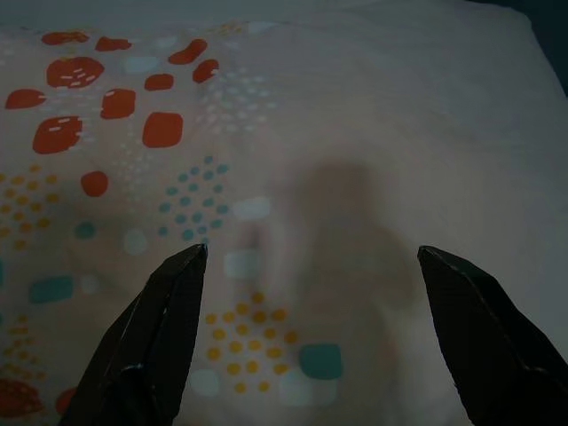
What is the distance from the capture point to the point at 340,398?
0.209 metres

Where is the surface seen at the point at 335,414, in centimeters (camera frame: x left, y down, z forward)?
(-3.0, 12.0, 20.8)

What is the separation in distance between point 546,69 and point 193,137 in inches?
12.30

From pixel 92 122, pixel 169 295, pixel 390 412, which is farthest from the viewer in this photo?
pixel 92 122

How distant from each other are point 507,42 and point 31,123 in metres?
0.415

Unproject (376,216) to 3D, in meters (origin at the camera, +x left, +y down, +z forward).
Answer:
(-0.062, 0.006, 0.237)

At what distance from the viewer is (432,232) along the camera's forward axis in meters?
0.231

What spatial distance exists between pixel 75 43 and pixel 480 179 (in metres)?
0.358

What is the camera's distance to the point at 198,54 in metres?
0.311

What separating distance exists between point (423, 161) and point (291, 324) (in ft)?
0.476

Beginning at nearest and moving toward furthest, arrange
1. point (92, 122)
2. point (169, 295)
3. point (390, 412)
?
1. point (169, 295)
2. point (390, 412)
3. point (92, 122)

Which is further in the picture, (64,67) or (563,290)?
(64,67)

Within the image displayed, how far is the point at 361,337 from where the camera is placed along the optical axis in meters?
0.213

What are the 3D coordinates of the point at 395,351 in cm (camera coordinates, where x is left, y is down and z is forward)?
(-6.6, 8.4, 20.9)

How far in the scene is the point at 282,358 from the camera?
217mm

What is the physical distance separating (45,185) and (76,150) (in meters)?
0.033

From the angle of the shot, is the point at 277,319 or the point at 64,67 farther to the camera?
the point at 64,67

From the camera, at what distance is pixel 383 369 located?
20.8 centimetres

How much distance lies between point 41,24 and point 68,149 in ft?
0.574

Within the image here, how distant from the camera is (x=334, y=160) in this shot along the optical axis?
0.839ft

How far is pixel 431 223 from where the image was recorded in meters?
0.233

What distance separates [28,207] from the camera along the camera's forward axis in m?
0.255

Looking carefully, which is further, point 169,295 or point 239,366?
point 239,366
